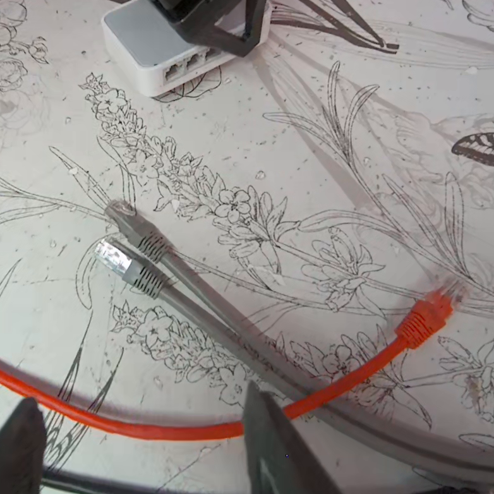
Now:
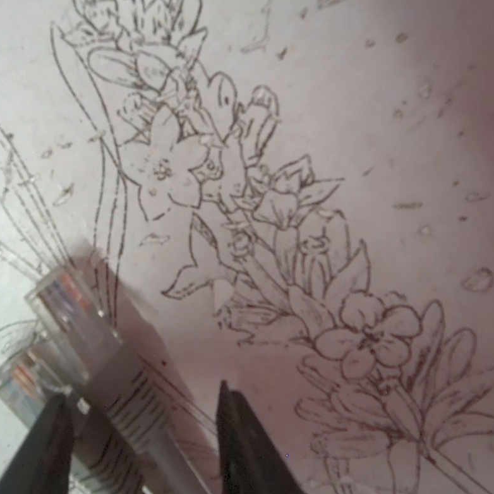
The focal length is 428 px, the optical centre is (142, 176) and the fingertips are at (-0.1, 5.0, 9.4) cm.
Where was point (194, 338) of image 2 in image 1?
[169, 224]
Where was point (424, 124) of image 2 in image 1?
[220, 134]
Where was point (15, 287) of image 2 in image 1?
[96, 224]
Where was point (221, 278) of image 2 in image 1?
[173, 199]
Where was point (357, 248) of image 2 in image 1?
[216, 176]
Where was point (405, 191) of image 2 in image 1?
[223, 154]
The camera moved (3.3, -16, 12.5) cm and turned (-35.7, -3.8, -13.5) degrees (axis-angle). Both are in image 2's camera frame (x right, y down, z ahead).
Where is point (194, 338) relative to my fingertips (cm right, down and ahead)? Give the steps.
In image 1: (169, 224)
Lens distortion: small
Without the rotation = (169, 224) rotated by (35.7, 3.8, 13.5) degrees = (226, -52)
Parallax in y = -52 - 338 = -390 px
Pixels from centre = -52 - 176 = -228 px
Depth = (focal length · move down - pixels from centre · move ahead) / parallax = (428 · (-16) - (-228) · 12.5) / (-390) = (-6848 - (-2850)) / (-390) = -3998 / (-390) = 10.3 cm
Right of the camera ≈ 1.3 cm
Down from the camera ≈ 3.7 cm
Offset = (right, down, depth) - fingertips = (1.3, 3.7, 10.3) - (-0.1, 5.0, 9.4) = (1.4, -1.3, 0.9) cm
Between the fingers? maybe
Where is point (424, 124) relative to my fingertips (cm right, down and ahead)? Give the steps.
In image 1: (220, 134)
Lens distortion: small
Without the rotation = (220, 134) rotated by (35.7, 3.8, 13.5) degrees = (328, -166)
Parallax in y = -166 - 124 = -290 px
Pixels from centre = -166 - 176 = -342 px
Depth = (focal length · move down - pixels from centre · move ahead) / parallax = (428 · (-16) - (-342) · 12.5) / (-290) = (-6848 - (-4275)) / (-290) = -2573 / (-290) = 8.9 cm
Right of the camera = (x - centre x) · depth / focal length = (424 - 142) · 8.9 / 428 = 5.9 cm
Down from the camera = (y - centre y) · depth / focal length = (124 - 176) · 8.9 / 428 = -1.1 cm
Offset = (right, down, depth) - fingertips = (5.9, -1.1, 8.9) - (-0.1, 5.0, 9.4) = (6.0, -6.1, -0.5) cm
Between the fingers? no
